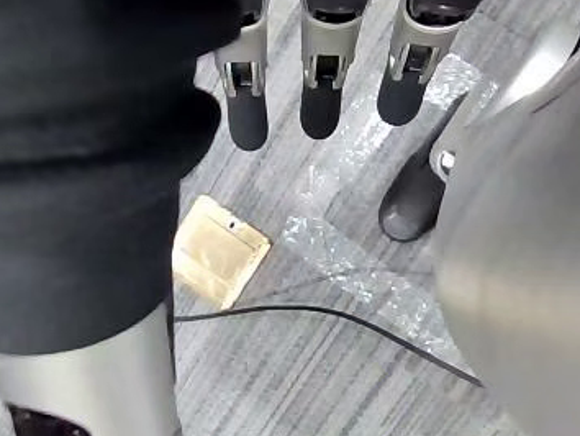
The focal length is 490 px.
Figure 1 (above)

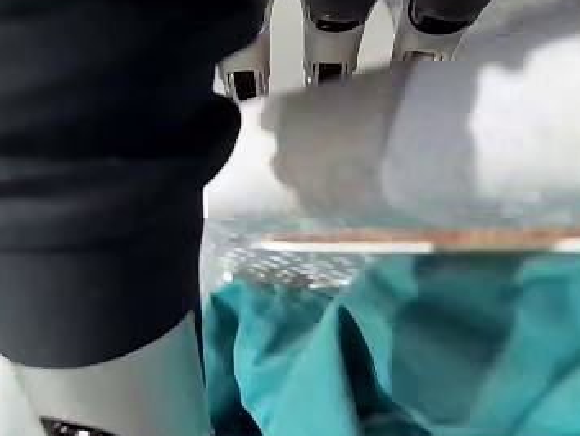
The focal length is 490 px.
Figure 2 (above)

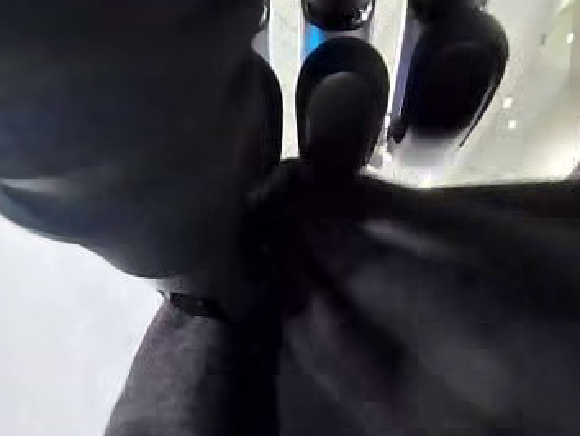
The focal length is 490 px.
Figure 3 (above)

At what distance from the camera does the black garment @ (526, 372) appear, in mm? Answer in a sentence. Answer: The depth is 76 millimeters.
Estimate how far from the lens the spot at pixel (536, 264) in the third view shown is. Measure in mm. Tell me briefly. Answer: Approximately 80 millimeters.
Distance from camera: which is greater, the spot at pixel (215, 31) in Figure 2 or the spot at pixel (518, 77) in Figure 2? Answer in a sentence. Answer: It would be the spot at pixel (518, 77) in Figure 2.
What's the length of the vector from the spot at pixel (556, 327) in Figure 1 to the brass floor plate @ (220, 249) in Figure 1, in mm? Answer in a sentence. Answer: It comes to 602 millimeters.
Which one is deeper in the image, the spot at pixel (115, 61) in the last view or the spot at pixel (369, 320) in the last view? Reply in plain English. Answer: The spot at pixel (369, 320) in the last view, by depth.
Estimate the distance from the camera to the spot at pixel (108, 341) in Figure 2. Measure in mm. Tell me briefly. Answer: Somewhere near 62 millimeters.
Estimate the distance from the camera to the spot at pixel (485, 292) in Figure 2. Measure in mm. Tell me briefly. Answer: Maybe 140 millimeters.
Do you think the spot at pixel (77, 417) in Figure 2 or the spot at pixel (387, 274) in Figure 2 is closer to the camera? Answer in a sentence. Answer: The spot at pixel (77, 417) in Figure 2 is in front.
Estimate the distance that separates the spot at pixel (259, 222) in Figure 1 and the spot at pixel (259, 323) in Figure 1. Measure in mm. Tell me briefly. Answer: Approximately 139 millimeters.
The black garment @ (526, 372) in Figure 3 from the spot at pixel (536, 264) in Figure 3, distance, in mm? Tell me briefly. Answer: 17 millimeters
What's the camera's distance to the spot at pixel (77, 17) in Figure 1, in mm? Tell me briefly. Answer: Around 39 millimeters.
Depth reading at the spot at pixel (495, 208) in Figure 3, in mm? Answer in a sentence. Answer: The spot at pixel (495, 208) in Figure 3 sits about 87 millimeters away.
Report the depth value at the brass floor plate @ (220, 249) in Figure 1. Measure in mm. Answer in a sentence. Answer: It's about 694 millimeters away.
